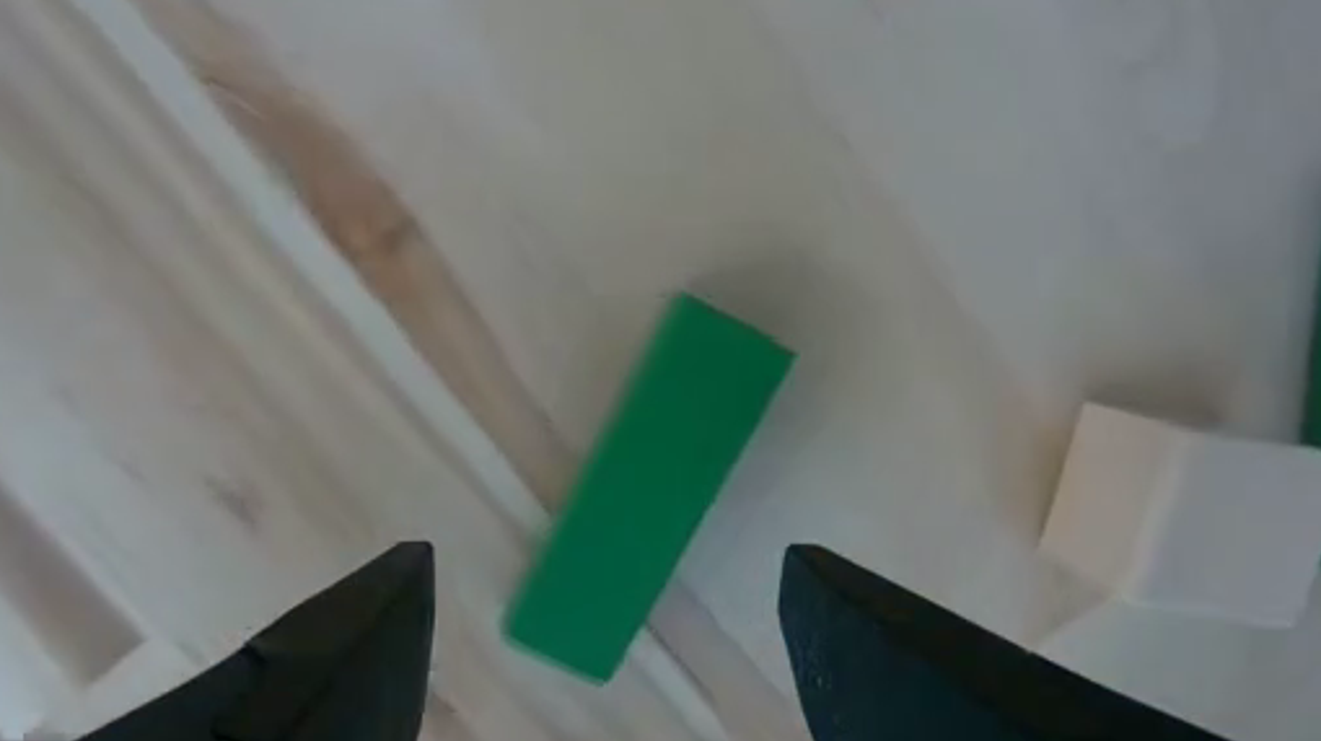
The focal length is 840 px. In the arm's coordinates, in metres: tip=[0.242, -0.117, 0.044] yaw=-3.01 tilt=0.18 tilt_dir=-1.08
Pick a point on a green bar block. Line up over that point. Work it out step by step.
Green bar block: at (648, 483)
Going straight down, the gripper lands at: (619, 497)
Error right in the picture ≈ 0.005 m
Error up in the picture ≈ 0.002 m
Picture right, in the arm's axes = (cos(yaw), sin(yaw)) = (cos(-3.01), sin(-3.01)) = (-0.991, -0.131)
Picture up, in the arm's axes = (-sin(yaw), cos(yaw)) = (0.131, -0.991)
Move = error right × picture right + error up × picture up = 0.005 × (-0.991, -0.131) + 0.002 × (0.131, -0.991) = (-0.005, -0.003) m
Goal = tip + move = (0.242, -0.117) + (-0.005, -0.003) = (0.237, -0.120) m
Length of the move = √((-0.005)² + (-0.003)²) = 0.006 m
Lined up before moving (within 0.02 m)? 0.006 < 0.02, so yes
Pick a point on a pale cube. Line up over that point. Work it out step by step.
Pale cube: at (1177, 511)
Going straight down, the gripper lands at: (619, 497)
Error right in the picture ≈ 0.097 m
Error up in the picture ≈ -0.001 m
Picture right, in the arm's axes = (cos(yaw), sin(yaw)) = (cos(-3.01), sin(-3.01)) = (-0.991, -0.131)
Picture up, in the arm's axes = (-sin(yaw), cos(yaw)) = (0.131, -0.991)
Move = error right × picture right + error up × picture up = 0.097 × (-0.991, -0.131) + (-0.001) × (0.131, -0.991) = (-0.096, -0.012) m
Goal = tip + move = (0.242, -0.117) + (-0.096, -0.012) = (0.146, -0.129) m
Length of the move = √((-0.096)² + (-0.012)²) = 0.097 m
Lined up before moving (within 0.02 m)? 0.097 ≥ 0.02, so no
